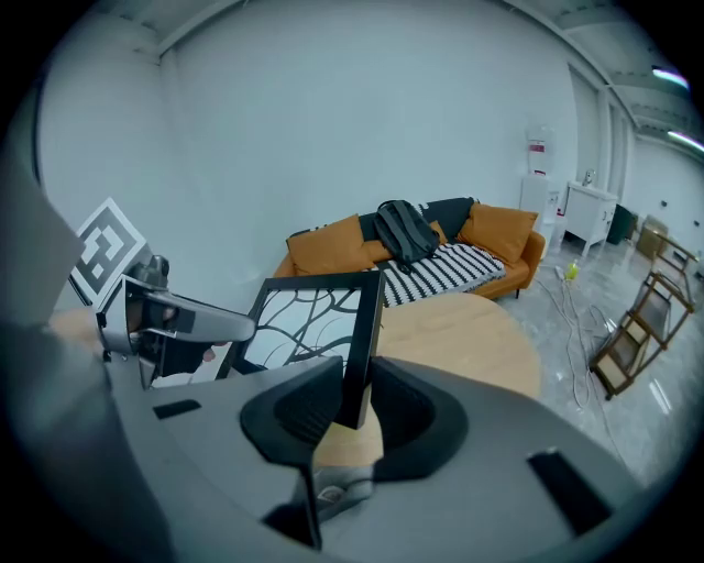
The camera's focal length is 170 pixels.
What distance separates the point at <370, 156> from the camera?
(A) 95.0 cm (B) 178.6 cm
A

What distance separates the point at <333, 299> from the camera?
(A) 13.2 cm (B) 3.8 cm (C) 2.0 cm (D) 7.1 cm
A

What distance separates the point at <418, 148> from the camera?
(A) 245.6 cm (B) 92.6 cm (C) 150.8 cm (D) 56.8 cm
B

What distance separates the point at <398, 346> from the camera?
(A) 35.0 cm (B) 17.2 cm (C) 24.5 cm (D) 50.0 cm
D

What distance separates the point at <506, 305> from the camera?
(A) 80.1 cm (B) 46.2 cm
A

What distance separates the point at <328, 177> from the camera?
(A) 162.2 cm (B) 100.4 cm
B

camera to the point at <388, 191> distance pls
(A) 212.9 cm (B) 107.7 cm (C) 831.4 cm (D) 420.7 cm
B

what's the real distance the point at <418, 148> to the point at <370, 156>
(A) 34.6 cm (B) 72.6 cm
A

